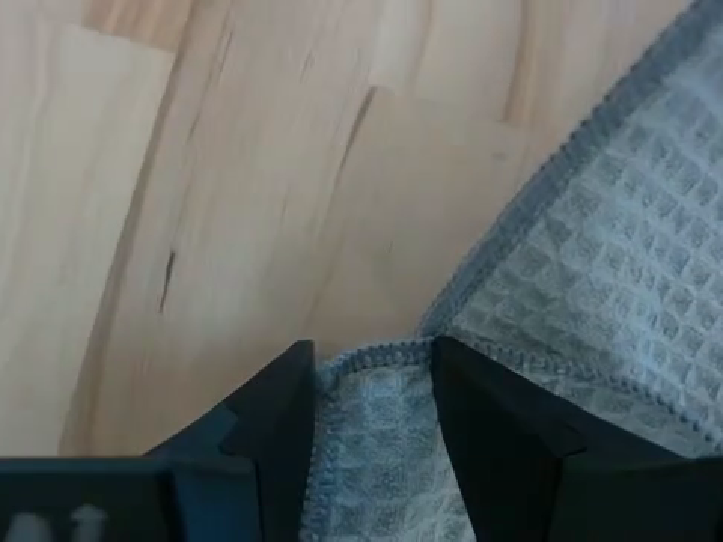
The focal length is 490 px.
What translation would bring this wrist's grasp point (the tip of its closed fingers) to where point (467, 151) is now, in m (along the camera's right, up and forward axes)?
(0.022, 0.048, 0.003)

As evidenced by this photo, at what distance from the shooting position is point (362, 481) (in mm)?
106

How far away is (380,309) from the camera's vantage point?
109 mm

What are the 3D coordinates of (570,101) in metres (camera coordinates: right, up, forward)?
(0.048, 0.039, 0.116)

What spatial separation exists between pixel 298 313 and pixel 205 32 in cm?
6.7

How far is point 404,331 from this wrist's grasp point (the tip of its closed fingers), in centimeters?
1.0

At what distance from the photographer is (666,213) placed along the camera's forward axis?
0.113 meters

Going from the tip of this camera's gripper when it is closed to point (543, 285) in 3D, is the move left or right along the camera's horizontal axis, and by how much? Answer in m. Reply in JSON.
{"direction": "right", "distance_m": 0.037}

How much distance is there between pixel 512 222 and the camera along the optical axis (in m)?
0.110

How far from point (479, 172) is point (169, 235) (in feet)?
0.234

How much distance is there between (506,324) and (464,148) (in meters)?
0.041

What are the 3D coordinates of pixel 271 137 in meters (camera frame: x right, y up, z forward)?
(-0.020, 0.030, 0.109)

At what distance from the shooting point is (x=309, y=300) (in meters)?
0.108

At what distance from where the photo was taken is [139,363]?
103 millimetres

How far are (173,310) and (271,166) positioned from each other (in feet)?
0.127

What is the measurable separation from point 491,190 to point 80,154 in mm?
93

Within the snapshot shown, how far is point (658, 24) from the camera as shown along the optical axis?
11.9 centimetres

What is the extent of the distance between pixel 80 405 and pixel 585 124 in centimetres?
12.8

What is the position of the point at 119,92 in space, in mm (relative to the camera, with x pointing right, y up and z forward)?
(-54, 40, 106)

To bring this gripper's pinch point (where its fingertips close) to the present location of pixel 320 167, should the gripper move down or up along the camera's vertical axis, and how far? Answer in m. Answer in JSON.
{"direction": "up", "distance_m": 0.043}

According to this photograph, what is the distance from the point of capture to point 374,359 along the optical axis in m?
0.106

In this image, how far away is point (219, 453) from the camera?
0.189 feet
